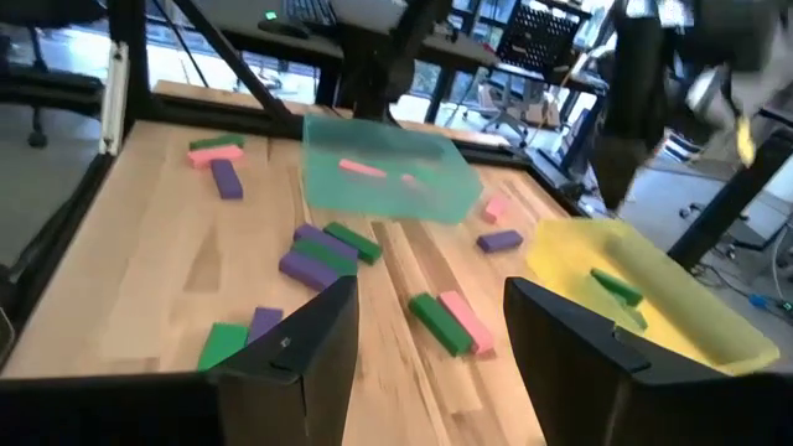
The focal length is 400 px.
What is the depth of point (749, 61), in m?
0.348
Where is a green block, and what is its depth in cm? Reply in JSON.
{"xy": [450, 333], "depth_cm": 40.2}
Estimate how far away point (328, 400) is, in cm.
7.4
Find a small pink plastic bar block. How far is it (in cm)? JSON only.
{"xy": [452, 301], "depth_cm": 44.4}
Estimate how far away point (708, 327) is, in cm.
52.1
